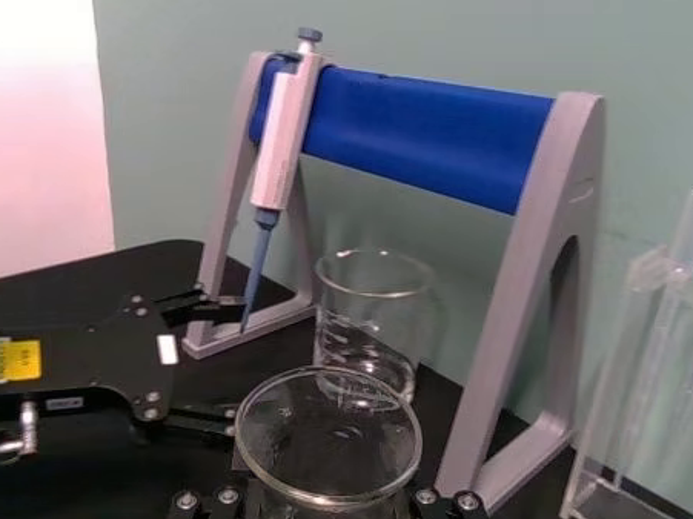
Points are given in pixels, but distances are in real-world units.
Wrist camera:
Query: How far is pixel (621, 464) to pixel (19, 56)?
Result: around 34.7 in
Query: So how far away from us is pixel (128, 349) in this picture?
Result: around 12.6 in
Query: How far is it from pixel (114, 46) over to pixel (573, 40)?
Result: around 27.2 in
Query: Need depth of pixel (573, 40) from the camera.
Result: around 16.1 in
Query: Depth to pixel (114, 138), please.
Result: around 37.0 in
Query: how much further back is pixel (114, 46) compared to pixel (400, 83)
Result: around 17.9 in
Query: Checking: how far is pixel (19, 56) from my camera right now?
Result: around 32.5 in
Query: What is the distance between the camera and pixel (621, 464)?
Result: around 16.0 in
